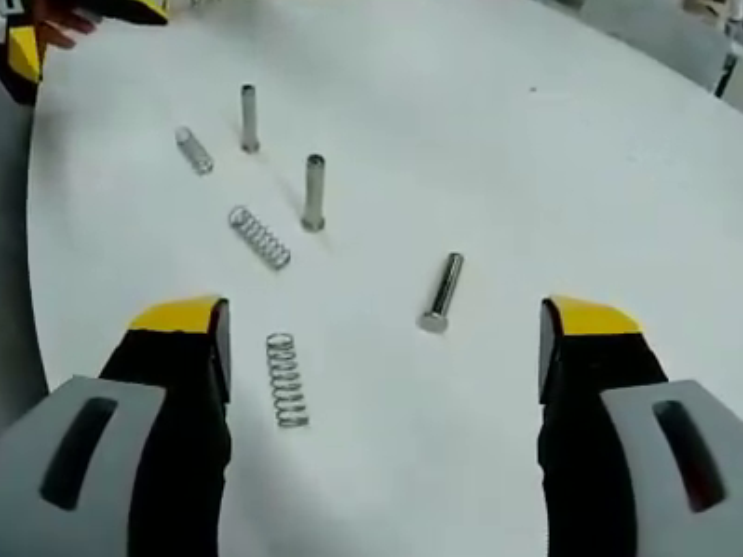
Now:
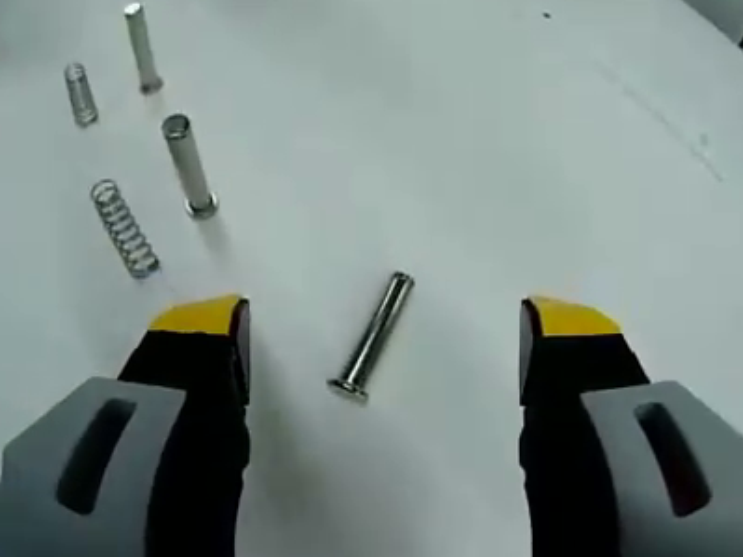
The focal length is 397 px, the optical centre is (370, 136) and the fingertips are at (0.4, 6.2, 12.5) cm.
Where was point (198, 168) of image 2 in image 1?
[320, 193]
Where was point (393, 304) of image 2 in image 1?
[453, 271]
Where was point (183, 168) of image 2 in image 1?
[311, 193]
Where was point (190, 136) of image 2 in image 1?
[322, 168]
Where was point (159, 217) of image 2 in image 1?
[282, 230]
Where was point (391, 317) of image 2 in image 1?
[454, 278]
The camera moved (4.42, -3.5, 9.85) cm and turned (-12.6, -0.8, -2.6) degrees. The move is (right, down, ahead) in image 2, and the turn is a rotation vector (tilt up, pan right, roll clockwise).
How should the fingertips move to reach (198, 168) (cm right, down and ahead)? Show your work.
Same point in image 1: (320, 193)
Lens distortion: too large to triangulate
Depth ≈ 15.3 cm
Right of the camera ≈ -7.1 cm
Down from the camera ≈ 1.3 cm
Offset = (right, down, depth) − fingertips = (-7.1, 1.3, 15.3) − (0.4, 6.2, 12.5) = (-7.5, -4.9, 2.8) cm
Between the fingers? no
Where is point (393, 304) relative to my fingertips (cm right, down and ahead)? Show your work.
Same point in image 1: (453, 271)
Lens distortion: small
Without the rotation = (453, 271) rotated by (12.6, 0.8, 2.6) degrees = (451, 183)
Shift in y = 183 − 304 = -121 px
Pixels from centre = 183 − 136 = 47 px
Depth = (focal length × move down − pixels from centre × move ahead) / shift = (397 × (-3.5) − 47 × 9.85) / (-121) = (-1389.5 − 462.95) / (-121) = -1852.45 / (-121) = 15.3 cm
Right of the camera ≈ 0.9 cm
Down from the camera ≈ 6.9 cm
Offset = (right, down, depth) − fingertips = (0.9, 6.9, 15.3) − (0.4, 6.2, 12.5) = (0.5, 0.7, 2.8) cm
Between the fingers? no
